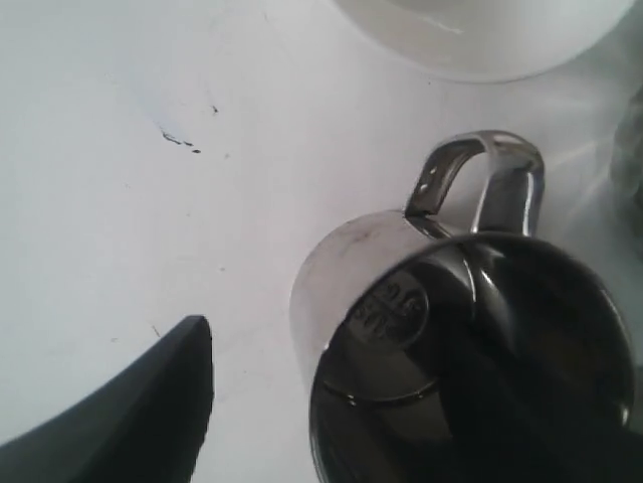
**Question:** How much does the wrist need to advance for the fingertips to be even with the white plate at pixel (467, 40)? [centimeters] Answer in a sentence.
**Answer:** The white plate at pixel (467, 40) is 10.5 cm ahead.

**Question:** Alignment to the white plate at pixel (467, 40), two components please: lateral and vertical. [centimeters] Answer in a sentence.
**Answer:** Move 5.6 cm right and 6.9 cm up.

